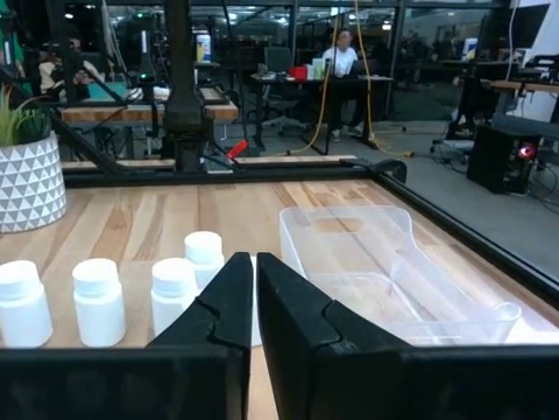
(1) How far across, left or right, is the round cap located at column 13, row 278 from the jaws? Tell me briefly.
Solution: Around 184 mm left.
(2) How much farther forward along the approach axis is the outer bottle located at column 99, row 295 than the fingertips? Answer in a sentence.
Solution: I'd say 171 mm.
(3) Where is the outer bottle located at column 99, row 295 left-right relative to the gripper fingers, and how far? Tell me briefly.
Solution: Maybe 115 mm left.
